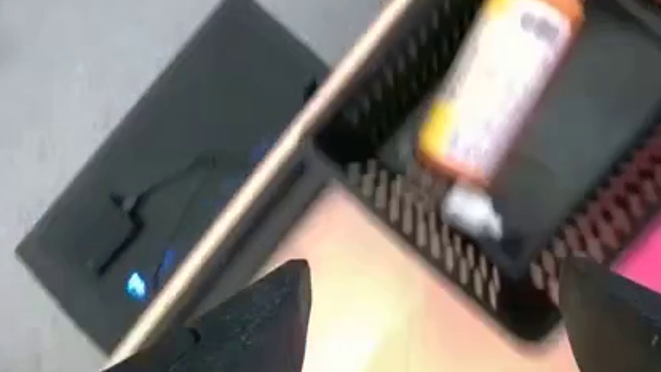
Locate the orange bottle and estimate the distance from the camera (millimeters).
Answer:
(505, 63), 182 millimeters

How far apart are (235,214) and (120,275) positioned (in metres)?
0.487

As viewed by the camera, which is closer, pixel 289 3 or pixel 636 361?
pixel 636 361

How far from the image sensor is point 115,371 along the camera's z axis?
0.065 meters

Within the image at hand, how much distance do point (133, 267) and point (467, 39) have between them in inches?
21.98

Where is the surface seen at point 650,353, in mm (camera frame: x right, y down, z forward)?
(47, 24, 70)

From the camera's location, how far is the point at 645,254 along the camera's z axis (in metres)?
0.203

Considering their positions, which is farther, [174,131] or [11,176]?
[11,176]

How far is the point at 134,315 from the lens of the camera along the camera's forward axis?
0.651 meters

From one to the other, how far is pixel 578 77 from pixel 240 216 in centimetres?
15.7

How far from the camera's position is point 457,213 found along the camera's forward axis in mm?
204

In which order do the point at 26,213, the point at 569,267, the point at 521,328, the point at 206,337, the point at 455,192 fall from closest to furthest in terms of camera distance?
the point at 206,337 < the point at 569,267 < the point at 521,328 < the point at 455,192 < the point at 26,213

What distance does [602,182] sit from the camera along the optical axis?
20.7 cm

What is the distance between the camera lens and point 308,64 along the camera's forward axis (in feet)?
1.998

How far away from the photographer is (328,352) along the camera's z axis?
0.237 metres

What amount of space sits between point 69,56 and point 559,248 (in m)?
1.299

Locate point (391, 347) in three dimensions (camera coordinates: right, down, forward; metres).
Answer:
(0.028, 0.072, 0.230)

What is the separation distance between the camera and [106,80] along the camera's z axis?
1.226m
